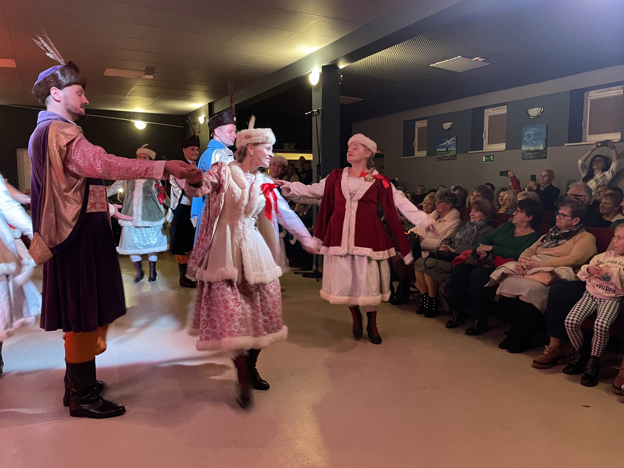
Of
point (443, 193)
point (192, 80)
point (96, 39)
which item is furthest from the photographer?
point (192, 80)

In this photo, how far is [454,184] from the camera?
947cm

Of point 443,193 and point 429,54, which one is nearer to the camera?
point 443,193

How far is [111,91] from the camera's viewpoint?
8.39 meters

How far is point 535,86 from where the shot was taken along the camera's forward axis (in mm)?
7701

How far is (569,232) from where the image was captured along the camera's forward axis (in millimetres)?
3133

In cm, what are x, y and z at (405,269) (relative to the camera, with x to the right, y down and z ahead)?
(91, 34, 435)

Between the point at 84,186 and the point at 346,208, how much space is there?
176 centimetres

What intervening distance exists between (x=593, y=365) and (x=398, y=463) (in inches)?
59.8

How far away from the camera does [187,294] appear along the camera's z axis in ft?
15.7

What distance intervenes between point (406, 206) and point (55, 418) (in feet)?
8.07

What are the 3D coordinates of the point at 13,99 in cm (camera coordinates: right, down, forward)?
(-617, -278, 921)

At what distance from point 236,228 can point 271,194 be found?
301 mm

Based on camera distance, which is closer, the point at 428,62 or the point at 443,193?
the point at 443,193

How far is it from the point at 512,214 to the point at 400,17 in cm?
215

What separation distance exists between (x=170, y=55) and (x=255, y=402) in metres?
5.14

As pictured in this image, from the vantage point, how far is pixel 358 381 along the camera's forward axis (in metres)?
2.64

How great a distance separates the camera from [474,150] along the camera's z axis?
29.5 feet

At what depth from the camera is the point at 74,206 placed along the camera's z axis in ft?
6.68

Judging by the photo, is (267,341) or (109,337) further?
(109,337)

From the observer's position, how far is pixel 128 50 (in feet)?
18.9

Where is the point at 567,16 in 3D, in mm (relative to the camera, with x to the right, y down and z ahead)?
(2598, -2213, 4531)

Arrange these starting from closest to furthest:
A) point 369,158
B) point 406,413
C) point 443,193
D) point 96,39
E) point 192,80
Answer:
point 406,413
point 369,158
point 443,193
point 96,39
point 192,80
